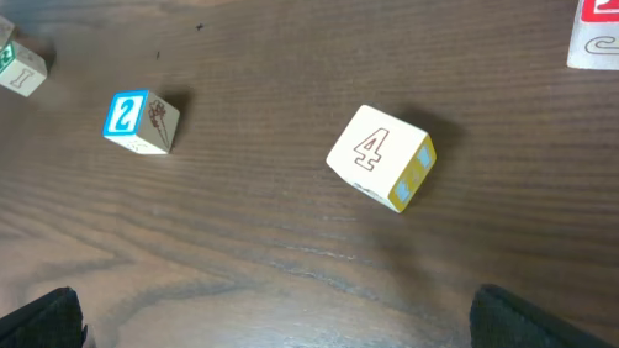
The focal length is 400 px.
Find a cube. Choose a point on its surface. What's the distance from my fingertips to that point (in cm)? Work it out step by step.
Where the fingertips would meet: pixel (269, 319), depth ≈ 9.5 cm
Cube: pixel (381, 156), depth ≈ 15.6 cm
Forward = object depth − fingertip depth = 15.6 − 9.5 = 6.1 cm
Right of the fingertips ≈ 4.4 cm
Down from the fingertips ≈ -4.1 cm
Straight-line distance = √(forward² + right² + down²) = √(6.1² + 4.4² + (-4.1)²) = 8.6 cm
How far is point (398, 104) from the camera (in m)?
0.192
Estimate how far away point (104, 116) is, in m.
0.298
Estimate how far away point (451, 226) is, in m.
0.164
